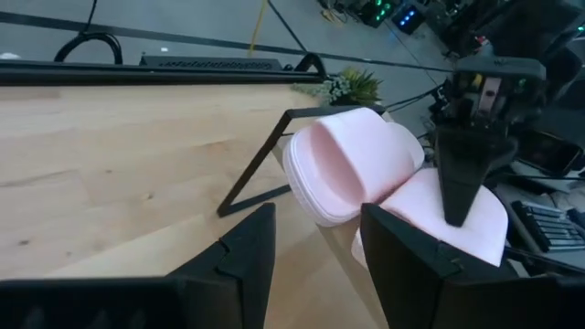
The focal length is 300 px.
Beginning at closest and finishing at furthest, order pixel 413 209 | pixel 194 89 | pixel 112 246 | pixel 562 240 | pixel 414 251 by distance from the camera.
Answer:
pixel 414 251, pixel 413 209, pixel 112 246, pixel 194 89, pixel 562 240

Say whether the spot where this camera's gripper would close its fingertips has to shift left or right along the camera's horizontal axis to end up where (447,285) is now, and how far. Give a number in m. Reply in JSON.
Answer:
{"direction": "right", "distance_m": 0.019}

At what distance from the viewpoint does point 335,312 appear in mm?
398

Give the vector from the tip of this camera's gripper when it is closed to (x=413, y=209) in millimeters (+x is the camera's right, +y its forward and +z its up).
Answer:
(87, 133, -16)

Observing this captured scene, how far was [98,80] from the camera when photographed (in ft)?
1.235

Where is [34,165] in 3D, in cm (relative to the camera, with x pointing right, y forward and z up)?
(-25.7, 28.8, 0.1)

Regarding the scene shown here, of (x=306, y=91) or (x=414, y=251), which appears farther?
(x=306, y=91)

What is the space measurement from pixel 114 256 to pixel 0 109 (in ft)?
0.630

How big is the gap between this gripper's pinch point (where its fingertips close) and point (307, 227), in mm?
353

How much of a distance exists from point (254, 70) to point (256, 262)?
1.859 ft

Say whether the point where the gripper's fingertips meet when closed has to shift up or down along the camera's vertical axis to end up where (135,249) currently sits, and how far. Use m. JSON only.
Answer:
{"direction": "down", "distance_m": 0.065}

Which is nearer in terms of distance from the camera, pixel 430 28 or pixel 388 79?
pixel 388 79

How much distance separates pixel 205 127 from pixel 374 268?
399 millimetres

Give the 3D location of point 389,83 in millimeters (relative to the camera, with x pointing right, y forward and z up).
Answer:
(955, 2976, 843)

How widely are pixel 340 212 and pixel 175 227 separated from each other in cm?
19.4

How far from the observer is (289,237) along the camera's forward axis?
1.391 feet

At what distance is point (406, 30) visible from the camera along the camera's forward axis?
3.928m

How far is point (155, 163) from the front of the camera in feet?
1.200

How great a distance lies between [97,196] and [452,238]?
0.337m

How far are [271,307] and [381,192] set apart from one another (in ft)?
0.632

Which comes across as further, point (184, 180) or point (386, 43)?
point (386, 43)

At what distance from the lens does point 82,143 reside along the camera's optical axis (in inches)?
12.90

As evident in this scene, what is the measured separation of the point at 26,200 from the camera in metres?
0.270

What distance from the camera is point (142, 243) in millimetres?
306

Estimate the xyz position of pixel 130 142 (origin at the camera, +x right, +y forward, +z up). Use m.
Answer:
(-0.202, 0.361, 0.031)

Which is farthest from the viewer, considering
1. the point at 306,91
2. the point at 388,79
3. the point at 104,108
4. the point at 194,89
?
the point at 388,79

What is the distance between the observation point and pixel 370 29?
3.754 meters
